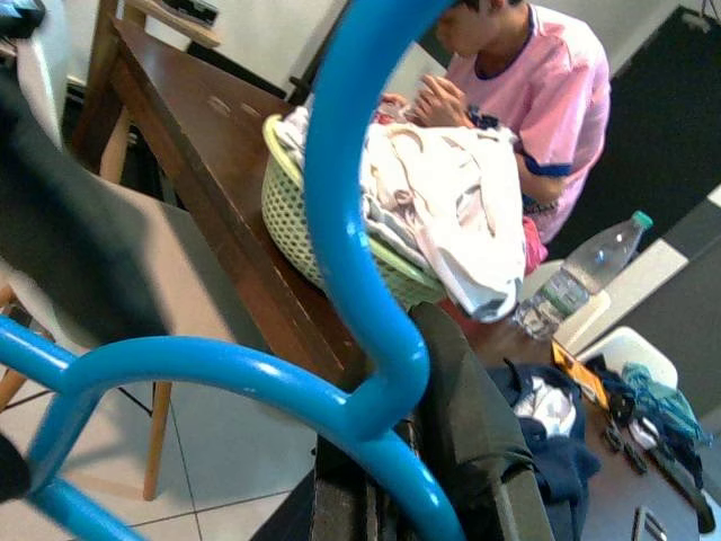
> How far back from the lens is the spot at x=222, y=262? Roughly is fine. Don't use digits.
Fifty-two centimetres
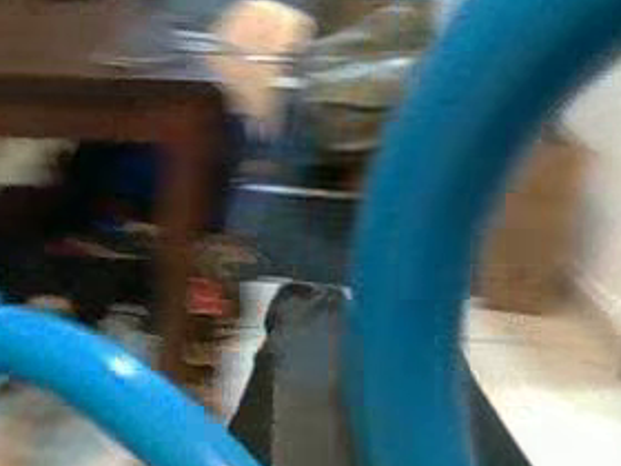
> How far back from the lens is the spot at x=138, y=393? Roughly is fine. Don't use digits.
Seven centimetres
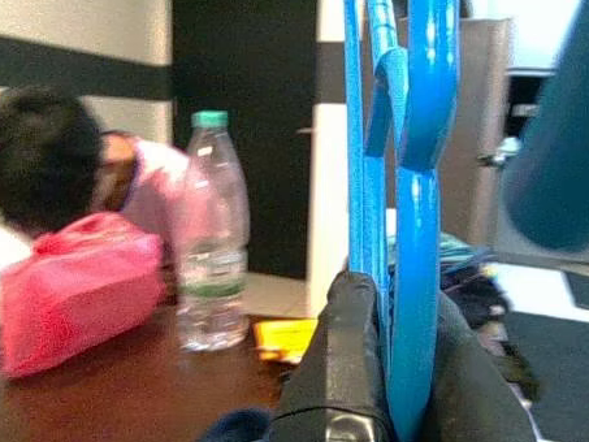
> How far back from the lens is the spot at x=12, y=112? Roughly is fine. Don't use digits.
Eighty-one centimetres
